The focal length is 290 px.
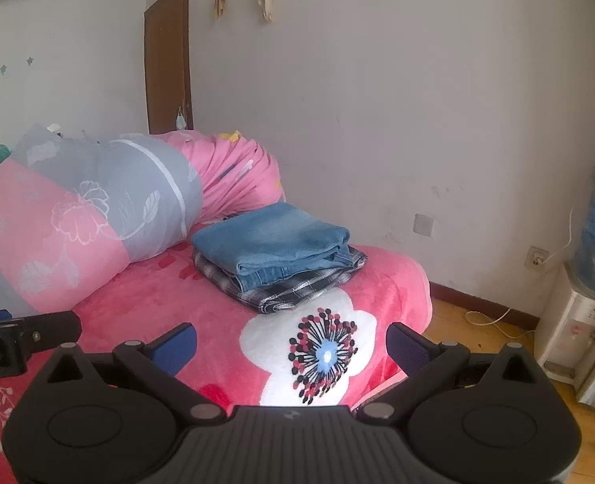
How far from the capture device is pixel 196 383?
28.5 centimetres

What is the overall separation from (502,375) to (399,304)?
432 mm

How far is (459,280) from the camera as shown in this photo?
1069 mm

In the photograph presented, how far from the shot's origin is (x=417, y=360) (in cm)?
9.7

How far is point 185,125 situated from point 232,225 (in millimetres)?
1557

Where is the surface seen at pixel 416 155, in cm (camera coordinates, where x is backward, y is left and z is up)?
(-101.7, -44.4, 32.4)

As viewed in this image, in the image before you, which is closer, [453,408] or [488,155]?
[453,408]

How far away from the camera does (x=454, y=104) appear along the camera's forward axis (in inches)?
33.51

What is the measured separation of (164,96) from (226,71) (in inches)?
27.29

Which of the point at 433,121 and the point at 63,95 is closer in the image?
the point at 433,121

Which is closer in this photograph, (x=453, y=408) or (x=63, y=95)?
(x=453, y=408)

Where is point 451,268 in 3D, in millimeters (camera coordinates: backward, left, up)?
(-1079, -617, -99)

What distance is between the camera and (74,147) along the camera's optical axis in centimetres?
47.3

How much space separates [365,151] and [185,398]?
118.9cm

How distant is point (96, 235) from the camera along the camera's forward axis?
0.384 m

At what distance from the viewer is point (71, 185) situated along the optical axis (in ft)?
1.257

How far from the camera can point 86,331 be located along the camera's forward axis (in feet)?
1.157

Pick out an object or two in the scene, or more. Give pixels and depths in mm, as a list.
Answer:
- quilt roll (88, 217): 376 mm
- woven plaid cloth garment (295, 290): 422 mm
- bedspread (176, 296): 449 mm
